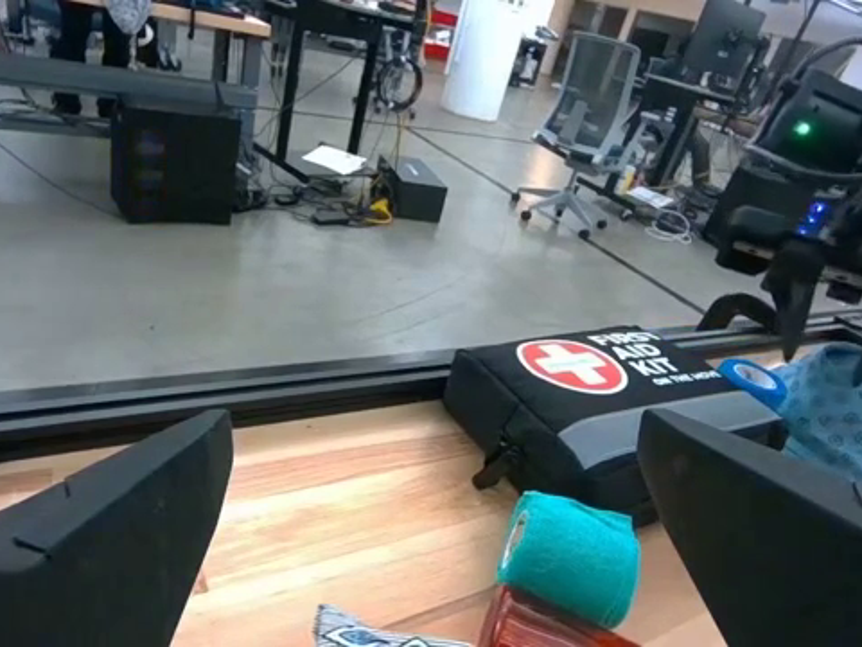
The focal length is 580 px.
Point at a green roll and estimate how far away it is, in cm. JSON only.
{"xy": [571, 554], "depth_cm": 25.1}
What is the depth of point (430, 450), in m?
0.35
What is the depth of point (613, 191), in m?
4.28
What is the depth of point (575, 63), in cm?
314.1
